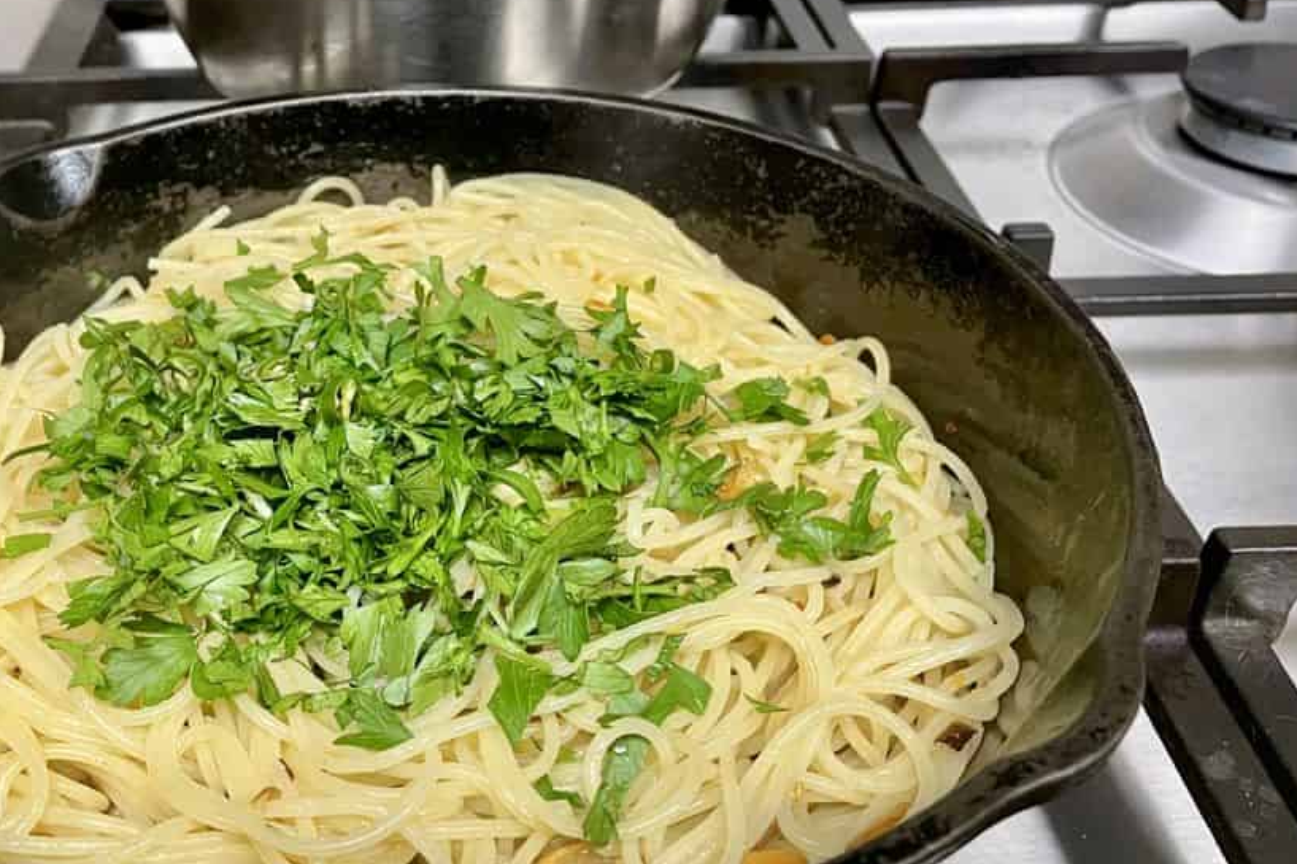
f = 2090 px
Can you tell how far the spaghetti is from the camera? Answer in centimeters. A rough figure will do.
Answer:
39 cm.
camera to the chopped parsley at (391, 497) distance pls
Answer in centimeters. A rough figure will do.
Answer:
42 cm.
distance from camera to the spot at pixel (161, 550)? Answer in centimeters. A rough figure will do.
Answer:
41 cm.
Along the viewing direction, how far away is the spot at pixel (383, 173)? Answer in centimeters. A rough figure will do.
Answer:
51 cm.
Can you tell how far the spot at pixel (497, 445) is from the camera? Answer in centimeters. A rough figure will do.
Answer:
44 cm.
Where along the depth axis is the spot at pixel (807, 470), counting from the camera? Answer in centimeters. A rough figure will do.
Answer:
45 cm.
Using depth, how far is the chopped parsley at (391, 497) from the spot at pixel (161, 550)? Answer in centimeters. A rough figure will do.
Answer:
5 cm.
